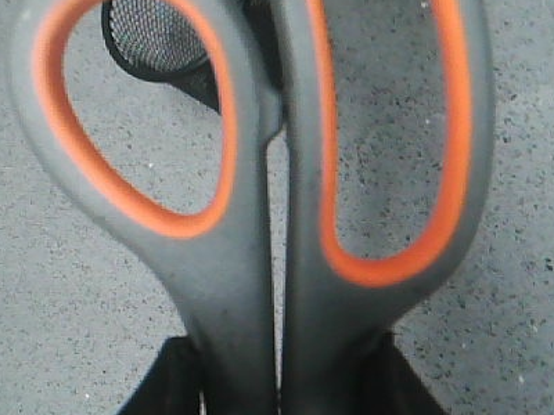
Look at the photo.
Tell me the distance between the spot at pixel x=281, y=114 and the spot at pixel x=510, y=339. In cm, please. Roughly 26.0 centimeters in a straight line.
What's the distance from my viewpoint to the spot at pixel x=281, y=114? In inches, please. Somewhere near 4.2 inches.
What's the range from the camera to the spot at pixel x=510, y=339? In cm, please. Close to 32.8 centimeters.
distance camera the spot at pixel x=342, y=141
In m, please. That's 0.390 meters.
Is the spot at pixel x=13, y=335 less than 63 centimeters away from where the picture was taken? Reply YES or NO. YES
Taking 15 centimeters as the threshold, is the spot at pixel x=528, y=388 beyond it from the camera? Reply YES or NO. YES
